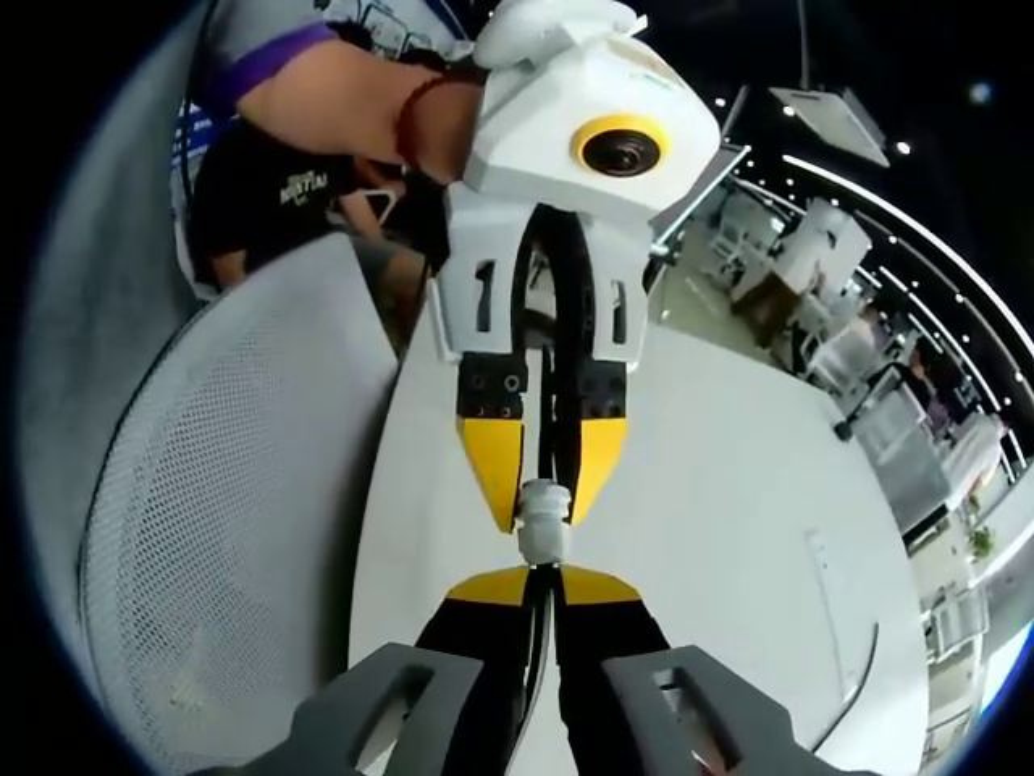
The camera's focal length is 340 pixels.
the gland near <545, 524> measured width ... 1.9 centimetres
